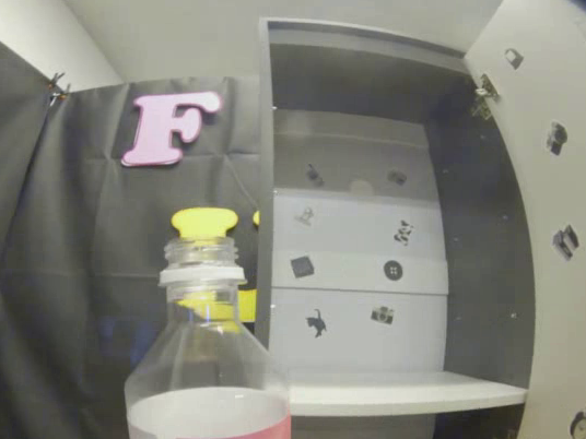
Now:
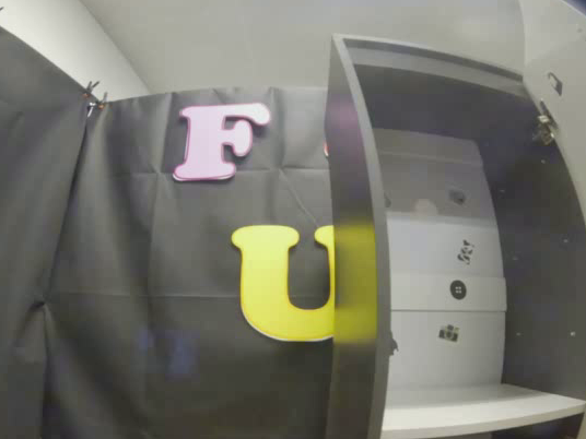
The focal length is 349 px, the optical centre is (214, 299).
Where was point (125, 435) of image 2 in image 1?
[65, 412]
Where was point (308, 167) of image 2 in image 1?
[253, 152]
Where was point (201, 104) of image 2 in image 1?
[156, 93]
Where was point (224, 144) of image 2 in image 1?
[173, 131]
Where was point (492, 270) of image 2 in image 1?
[433, 251]
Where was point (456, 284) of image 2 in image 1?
[391, 265]
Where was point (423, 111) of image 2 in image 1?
[361, 92]
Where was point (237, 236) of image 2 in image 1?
[177, 218]
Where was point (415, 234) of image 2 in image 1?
[348, 213]
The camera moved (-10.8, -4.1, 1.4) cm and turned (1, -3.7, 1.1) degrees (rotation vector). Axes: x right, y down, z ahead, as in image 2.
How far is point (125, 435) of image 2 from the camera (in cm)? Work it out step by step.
In image 1: (65, 412)
Lens distortion: too large to triangulate
Depth ≈ 88.3 cm
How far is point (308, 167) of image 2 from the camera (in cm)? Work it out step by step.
In image 1: (253, 152)
Lens distortion: too large to triangulate
Depth ≈ 93.4 cm
